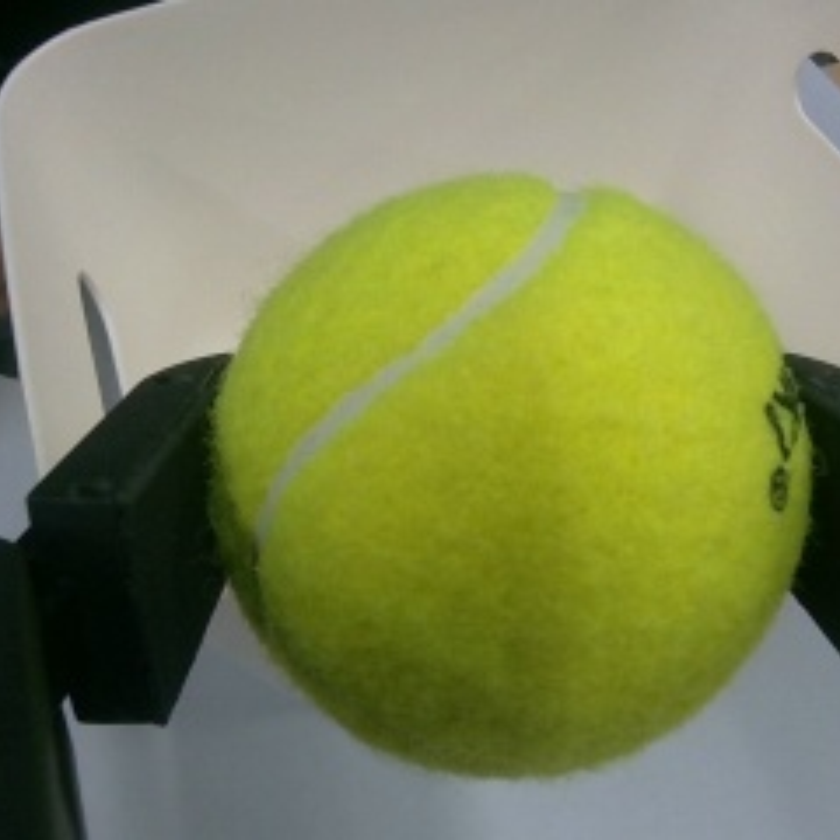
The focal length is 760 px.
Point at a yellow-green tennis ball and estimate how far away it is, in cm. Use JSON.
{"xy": [509, 432], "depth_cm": 6.9}
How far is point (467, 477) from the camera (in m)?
0.069
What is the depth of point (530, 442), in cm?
6.9
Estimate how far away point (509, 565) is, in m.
0.070
